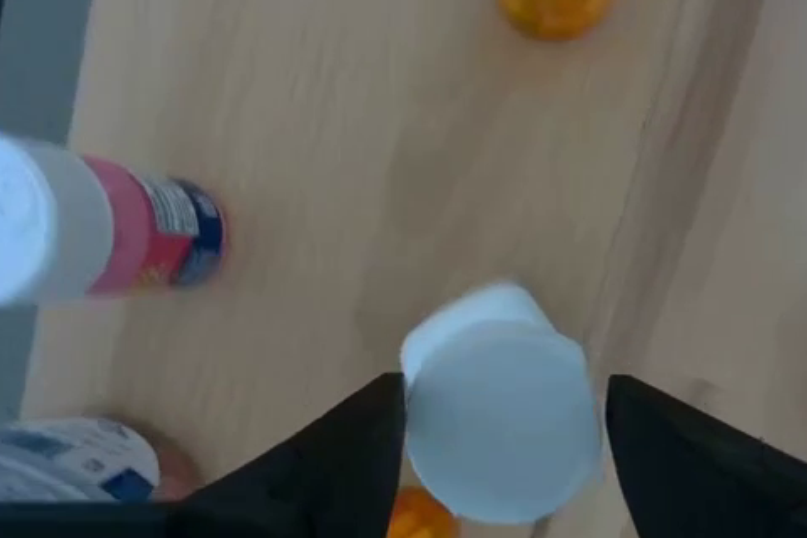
Compared with panning right, does panning the camera left carry less or more chance of the pink bottle near 91,228 blocking the middle of the view?

More

Could a small leftward step, from the camera's view, help line the gripper up with the pink bottle near 91,228?

Yes

